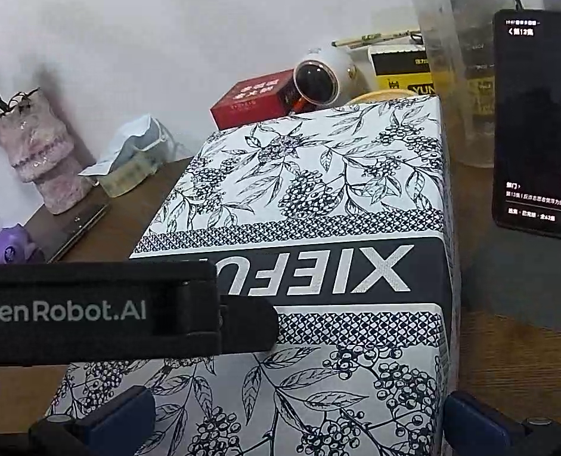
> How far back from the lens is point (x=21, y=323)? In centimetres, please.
~6.9cm
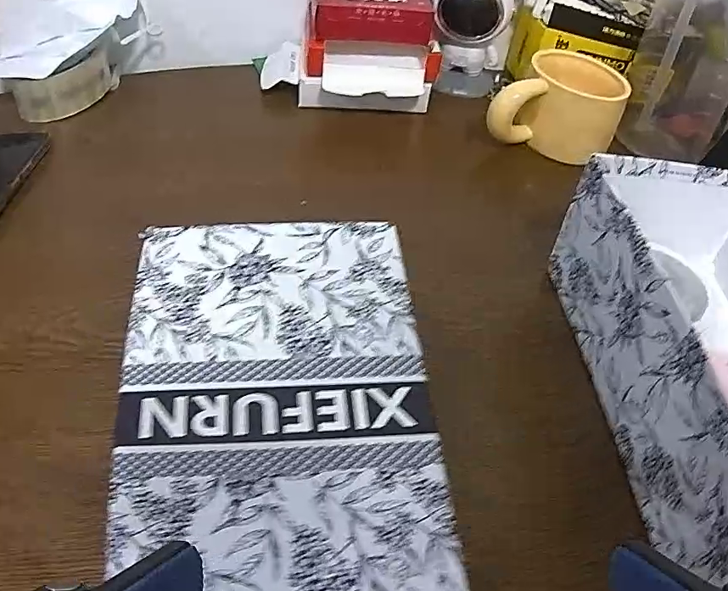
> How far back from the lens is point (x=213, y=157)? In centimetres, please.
~49.8cm
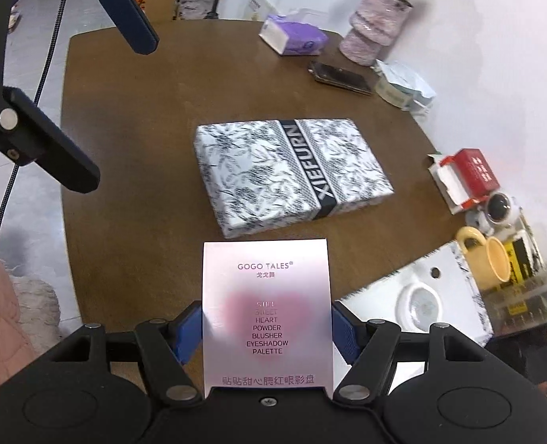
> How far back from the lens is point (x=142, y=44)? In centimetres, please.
~14.5cm
